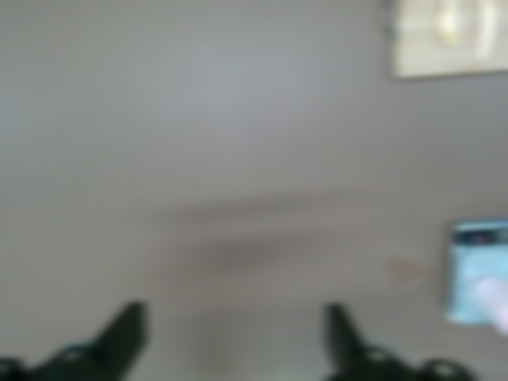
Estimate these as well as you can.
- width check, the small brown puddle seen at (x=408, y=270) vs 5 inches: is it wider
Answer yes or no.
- no
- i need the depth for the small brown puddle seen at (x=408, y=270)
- 23.0 inches
